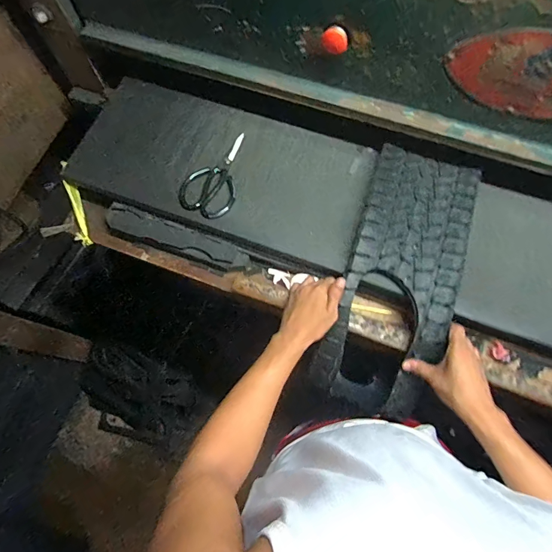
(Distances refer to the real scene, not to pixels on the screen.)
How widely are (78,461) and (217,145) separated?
4.156 feet

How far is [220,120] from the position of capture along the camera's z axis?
754 mm

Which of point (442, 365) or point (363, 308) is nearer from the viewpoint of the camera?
point (442, 365)

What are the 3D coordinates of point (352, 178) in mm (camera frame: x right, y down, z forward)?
(148, -189, 709)

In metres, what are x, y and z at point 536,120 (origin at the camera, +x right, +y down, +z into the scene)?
(0.403, -0.242, 0.568)

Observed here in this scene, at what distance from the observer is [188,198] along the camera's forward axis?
0.698 metres

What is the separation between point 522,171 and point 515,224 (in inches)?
3.67

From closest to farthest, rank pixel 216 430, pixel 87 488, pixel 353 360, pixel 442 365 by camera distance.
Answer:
1. pixel 216 430
2. pixel 442 365
3. pixel 353 360
4. pixel 87 488

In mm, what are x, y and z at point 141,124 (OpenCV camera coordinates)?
(-279, -315, 760)

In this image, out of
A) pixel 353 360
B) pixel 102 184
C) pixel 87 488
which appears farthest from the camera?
pixel 87 488

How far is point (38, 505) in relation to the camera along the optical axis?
120.1 centimetres

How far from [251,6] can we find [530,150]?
1.663 ft

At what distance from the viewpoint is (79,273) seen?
1.367 metres

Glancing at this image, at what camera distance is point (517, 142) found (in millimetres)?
602

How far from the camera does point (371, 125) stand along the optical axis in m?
0.679

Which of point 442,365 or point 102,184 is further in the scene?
point 102,184

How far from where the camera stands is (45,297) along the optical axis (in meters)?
1.271

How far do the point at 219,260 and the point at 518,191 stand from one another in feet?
1.853

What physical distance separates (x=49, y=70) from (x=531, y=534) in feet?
3.942

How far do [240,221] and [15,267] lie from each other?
92.3cm

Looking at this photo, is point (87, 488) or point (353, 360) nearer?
point (353, 360)

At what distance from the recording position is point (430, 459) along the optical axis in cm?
39.0

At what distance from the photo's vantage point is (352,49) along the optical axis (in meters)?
0.576
